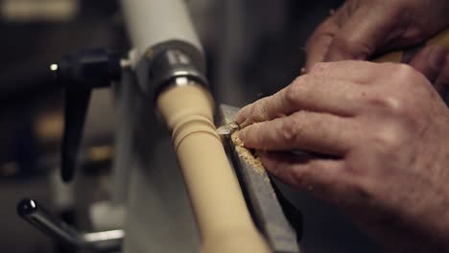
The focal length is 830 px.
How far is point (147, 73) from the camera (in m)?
0.549
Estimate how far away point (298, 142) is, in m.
0.447
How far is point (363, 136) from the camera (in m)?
0.439
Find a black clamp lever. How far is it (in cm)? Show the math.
Pixel: (79, 96)
Edges: (62, 179), (92, 49)
Size in the image = √((92 − 62)² + (179 − 49)²) = 133 px
Actual size ≈ 9.0 cm
Distance from the camera = focal length × actual size ÷ size in the image = 830 × 9.0 ÷ 133 = 56.2 cm
